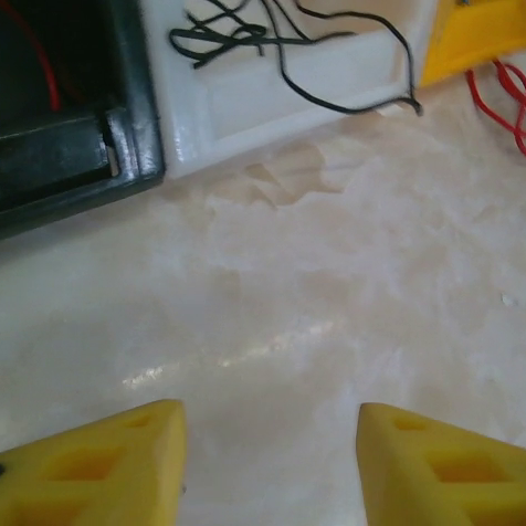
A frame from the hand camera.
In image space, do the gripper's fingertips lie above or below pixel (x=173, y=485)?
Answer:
above
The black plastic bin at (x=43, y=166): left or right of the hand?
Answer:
left
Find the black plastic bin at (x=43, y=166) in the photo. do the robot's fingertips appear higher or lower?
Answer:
lower
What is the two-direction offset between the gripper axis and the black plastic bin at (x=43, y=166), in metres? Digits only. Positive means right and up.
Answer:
[-0.059, 0.046]
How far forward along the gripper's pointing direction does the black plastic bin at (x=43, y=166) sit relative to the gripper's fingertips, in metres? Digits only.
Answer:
0.041
